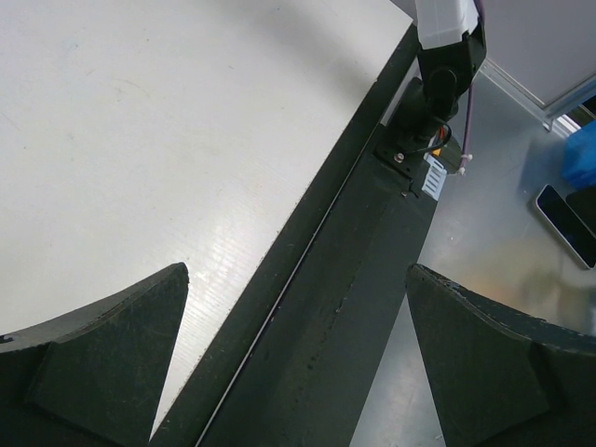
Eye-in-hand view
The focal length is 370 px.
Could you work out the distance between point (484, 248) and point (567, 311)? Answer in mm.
roughly 170 mm
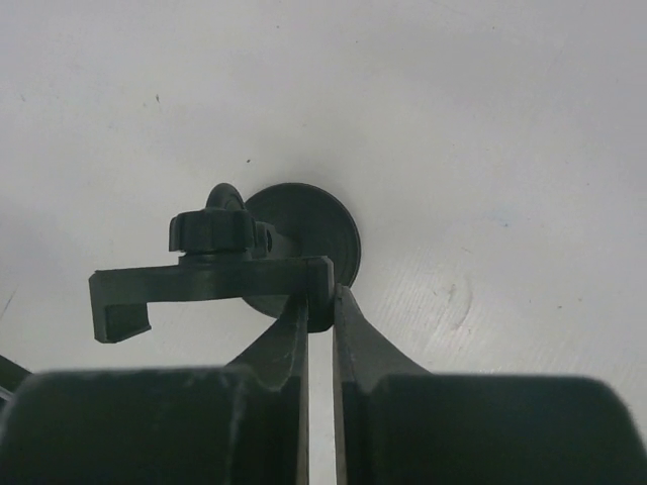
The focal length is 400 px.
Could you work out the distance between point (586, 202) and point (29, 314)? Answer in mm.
roughly 490 mm
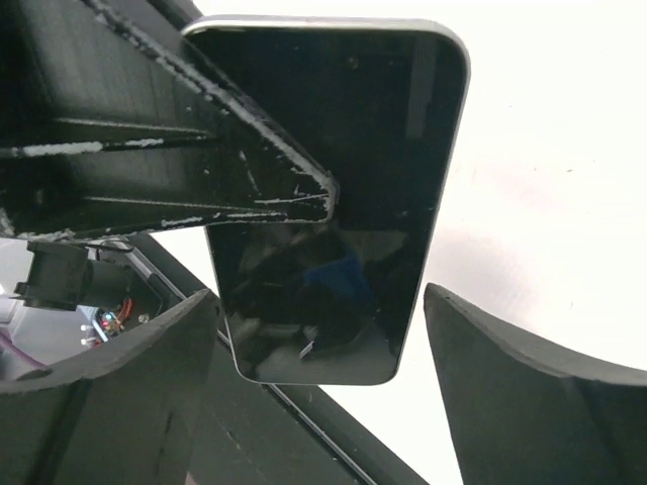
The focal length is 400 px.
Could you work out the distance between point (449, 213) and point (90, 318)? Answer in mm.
roughly 548 mm
